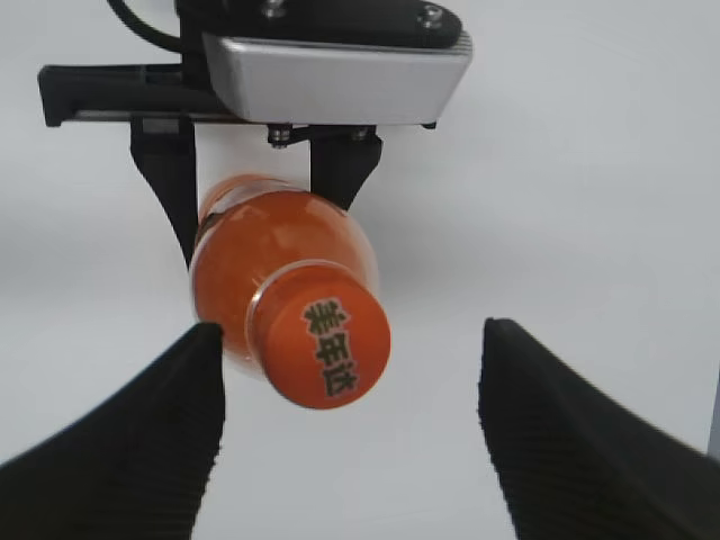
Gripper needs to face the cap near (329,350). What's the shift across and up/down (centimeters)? left by 0.6 centimetres, then up by 0.6 centimetres
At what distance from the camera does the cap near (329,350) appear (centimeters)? 11.6 centimetres
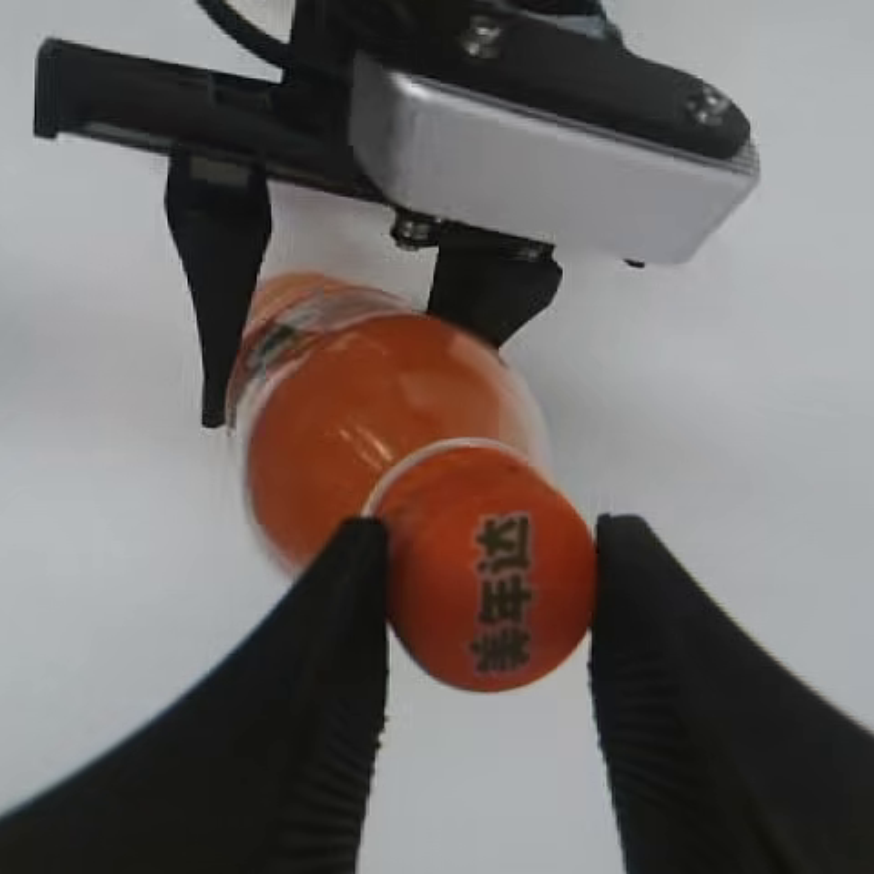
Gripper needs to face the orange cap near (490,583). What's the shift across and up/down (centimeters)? left by 0.1 centimetres, then up by 0.8 centimetres
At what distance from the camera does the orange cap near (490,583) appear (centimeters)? 10.9 centimetres
